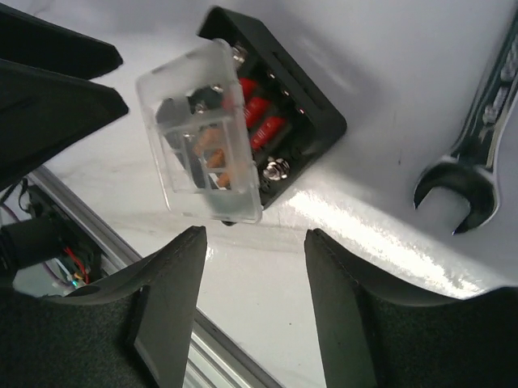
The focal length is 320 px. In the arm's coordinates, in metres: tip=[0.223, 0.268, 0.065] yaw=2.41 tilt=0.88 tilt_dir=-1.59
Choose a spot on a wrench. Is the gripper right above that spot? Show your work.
Wrench: pixel (464, 171)
Where the gripper would land: (309, 207)
Offset right in the picture ≈ 0.076 m
Offset up in the picture ≈ 0.031 m
Picture right, in the arm's axes = (cos(yaw), sin(yaw)) = (cos(2.41), sin(2.41)) = (-0.744, 0.668)
Picture up, in the arm's axes = (-sin(yaw), cos(yaw)) = (-0.668, -0.744)
Move = offset right × picture right + offset up × picture up = 0.076 × (-0.744, 0.668) + 0.031 × (-0.668, -0.744) = (-0.077, 0.028) m
Goal = tip + move = (0.223, 0.268) + (-0.077, 0.028) = (0.146, 0.296) m
Distance to move = √((-0.077)² + 0.028²) = 0.082 m
Lined up (within 0.02 m)? 0.082 ≥ 0.02, so no
